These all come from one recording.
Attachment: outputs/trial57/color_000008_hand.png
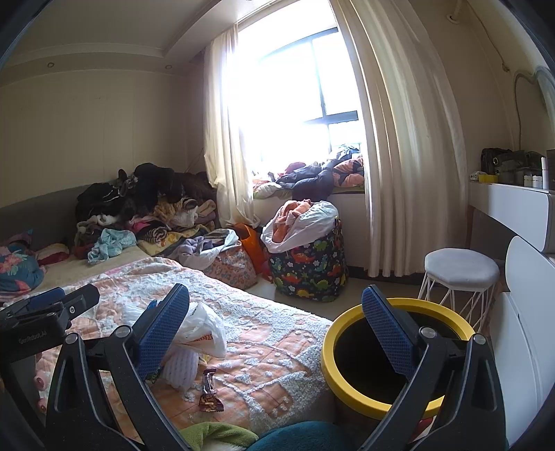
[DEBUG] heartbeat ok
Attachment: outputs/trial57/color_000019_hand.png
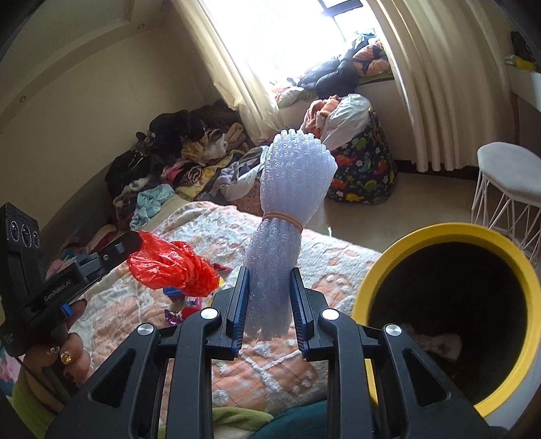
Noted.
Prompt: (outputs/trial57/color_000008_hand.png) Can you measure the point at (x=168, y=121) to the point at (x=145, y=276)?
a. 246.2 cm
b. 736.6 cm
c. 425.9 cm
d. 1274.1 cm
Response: a

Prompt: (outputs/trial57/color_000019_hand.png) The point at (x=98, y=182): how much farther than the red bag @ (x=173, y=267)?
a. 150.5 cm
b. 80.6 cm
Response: a

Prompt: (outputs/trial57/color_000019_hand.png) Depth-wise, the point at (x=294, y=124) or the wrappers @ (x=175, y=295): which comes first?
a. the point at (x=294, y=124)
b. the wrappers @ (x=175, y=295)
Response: b

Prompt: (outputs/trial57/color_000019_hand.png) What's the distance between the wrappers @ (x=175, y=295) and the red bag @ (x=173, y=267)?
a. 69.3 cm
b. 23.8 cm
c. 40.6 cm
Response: b

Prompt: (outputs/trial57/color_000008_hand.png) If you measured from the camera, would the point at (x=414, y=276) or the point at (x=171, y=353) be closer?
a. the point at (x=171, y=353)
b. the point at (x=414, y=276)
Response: a

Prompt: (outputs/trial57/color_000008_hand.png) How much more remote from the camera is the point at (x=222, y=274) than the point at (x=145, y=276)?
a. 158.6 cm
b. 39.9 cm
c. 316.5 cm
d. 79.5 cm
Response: d

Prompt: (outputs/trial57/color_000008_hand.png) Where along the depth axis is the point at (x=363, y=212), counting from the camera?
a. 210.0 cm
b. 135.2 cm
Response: b

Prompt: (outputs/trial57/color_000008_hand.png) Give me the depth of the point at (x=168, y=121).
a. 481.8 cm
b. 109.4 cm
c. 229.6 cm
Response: c

